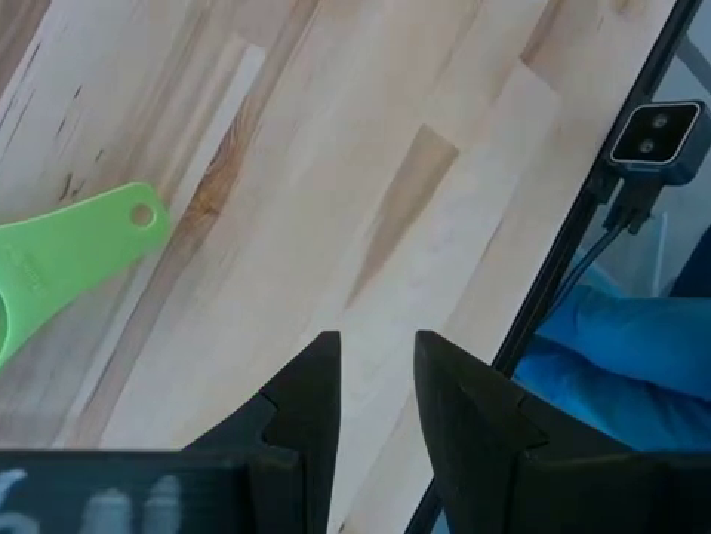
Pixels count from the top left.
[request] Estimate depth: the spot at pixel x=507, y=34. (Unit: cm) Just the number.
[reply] 30
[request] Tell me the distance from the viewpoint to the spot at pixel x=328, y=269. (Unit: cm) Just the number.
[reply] 28
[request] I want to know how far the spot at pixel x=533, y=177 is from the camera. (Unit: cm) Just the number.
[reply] 32
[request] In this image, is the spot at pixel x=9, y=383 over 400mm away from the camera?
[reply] no
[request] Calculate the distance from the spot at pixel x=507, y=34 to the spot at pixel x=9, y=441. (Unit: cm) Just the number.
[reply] 35
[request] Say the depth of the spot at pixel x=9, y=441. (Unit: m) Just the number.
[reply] 0.22
